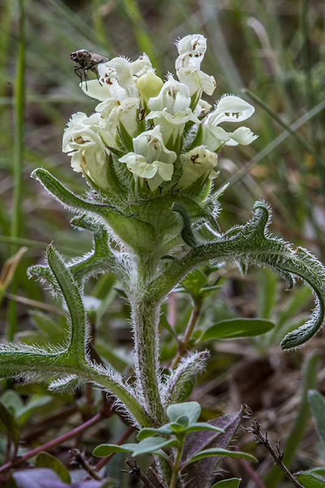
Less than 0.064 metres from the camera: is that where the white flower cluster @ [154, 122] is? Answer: No
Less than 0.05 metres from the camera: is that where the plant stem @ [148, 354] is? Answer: No
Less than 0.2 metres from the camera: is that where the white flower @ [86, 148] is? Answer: Yes
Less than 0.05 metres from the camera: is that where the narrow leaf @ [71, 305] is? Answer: No
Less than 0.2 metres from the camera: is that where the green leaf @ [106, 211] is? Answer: Yes
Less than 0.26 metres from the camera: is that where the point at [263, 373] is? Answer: Yes
